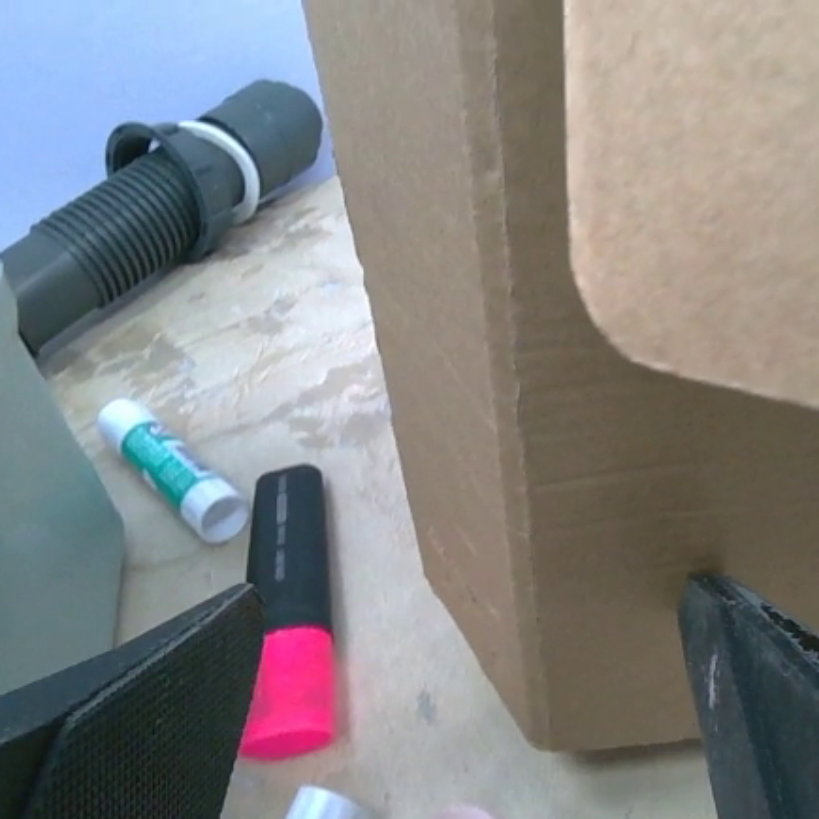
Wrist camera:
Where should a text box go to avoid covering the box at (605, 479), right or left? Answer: left
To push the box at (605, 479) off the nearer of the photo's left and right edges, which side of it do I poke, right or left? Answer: left
